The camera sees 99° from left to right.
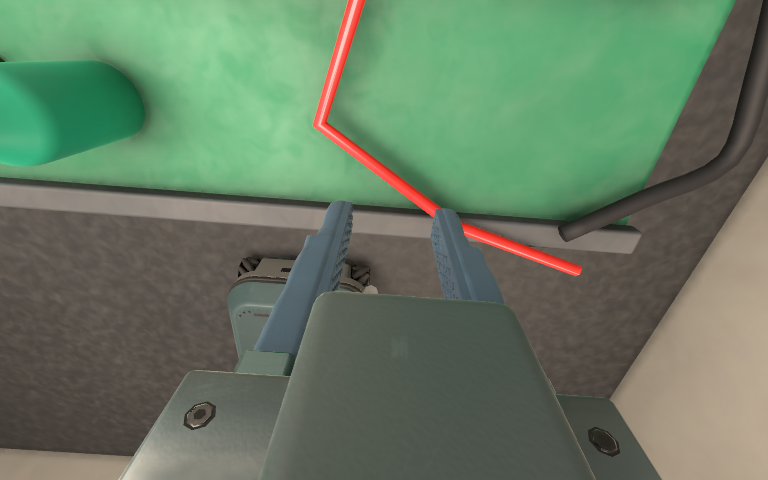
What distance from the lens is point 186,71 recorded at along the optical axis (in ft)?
0.86

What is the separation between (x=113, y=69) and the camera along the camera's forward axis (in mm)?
257

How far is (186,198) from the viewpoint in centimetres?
30.0

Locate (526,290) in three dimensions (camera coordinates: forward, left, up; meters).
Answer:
(1.297, -0.561, -0.199)

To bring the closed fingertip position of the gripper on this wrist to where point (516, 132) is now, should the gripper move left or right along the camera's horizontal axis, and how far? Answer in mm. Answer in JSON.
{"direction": "right", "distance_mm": 109}

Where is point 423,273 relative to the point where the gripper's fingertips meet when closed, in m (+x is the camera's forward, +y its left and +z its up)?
(1.099, -0.148, -0.139)

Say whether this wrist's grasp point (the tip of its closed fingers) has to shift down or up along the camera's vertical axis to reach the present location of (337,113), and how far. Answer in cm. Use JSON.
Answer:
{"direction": "up", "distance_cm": 9.6}

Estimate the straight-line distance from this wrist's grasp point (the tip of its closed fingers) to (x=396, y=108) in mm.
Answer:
145

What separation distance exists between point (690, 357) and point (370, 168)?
1.57 m

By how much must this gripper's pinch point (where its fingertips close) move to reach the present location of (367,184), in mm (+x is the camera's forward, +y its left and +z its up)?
(139, 20, 41)

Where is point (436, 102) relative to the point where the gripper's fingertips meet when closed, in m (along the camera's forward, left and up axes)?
(0.103, -0.039, 0.103)

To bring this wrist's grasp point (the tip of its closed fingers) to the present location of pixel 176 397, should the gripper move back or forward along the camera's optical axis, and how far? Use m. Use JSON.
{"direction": "back", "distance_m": 0.112}

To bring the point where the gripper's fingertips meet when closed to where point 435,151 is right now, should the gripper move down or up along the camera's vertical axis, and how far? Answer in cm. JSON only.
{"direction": "up", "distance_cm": 6.8}

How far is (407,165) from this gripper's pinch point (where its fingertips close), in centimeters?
14.2

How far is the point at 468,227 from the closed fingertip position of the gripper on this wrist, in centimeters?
14.9

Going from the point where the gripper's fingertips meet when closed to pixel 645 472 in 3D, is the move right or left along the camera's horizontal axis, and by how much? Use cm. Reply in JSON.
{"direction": "right", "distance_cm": 3.6}

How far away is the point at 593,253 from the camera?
1.21 m

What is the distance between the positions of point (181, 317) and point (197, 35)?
1.45m

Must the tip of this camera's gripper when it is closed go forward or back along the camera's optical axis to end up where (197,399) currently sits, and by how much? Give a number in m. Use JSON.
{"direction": "back", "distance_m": 0.112}

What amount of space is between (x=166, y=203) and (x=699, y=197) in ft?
4.86
